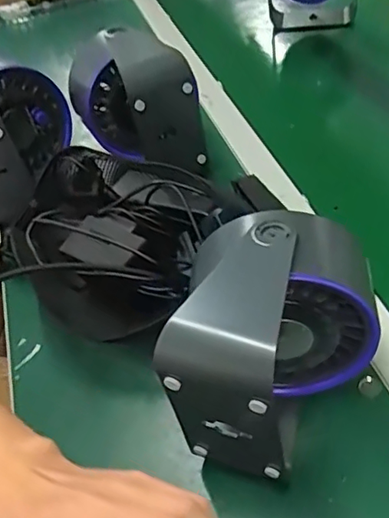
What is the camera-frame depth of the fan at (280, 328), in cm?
38.3
